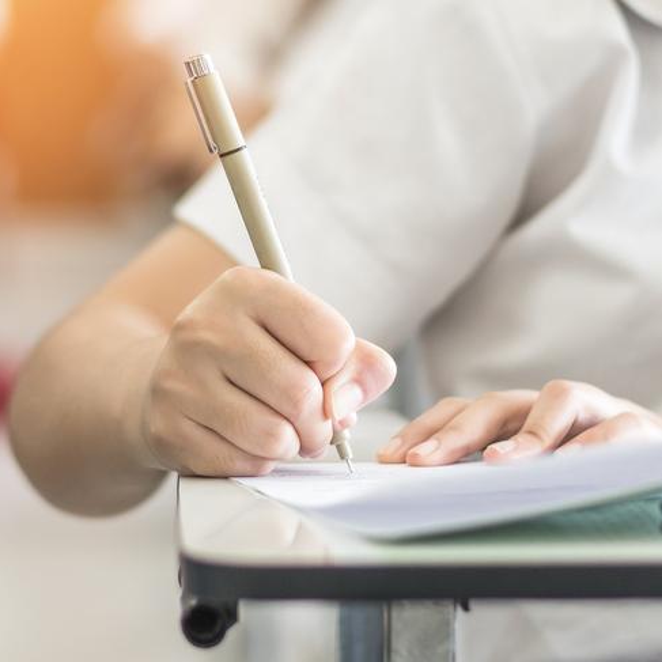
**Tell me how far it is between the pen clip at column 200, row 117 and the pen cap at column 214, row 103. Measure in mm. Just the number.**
9

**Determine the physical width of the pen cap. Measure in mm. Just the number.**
10

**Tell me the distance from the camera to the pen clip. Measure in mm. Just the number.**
731

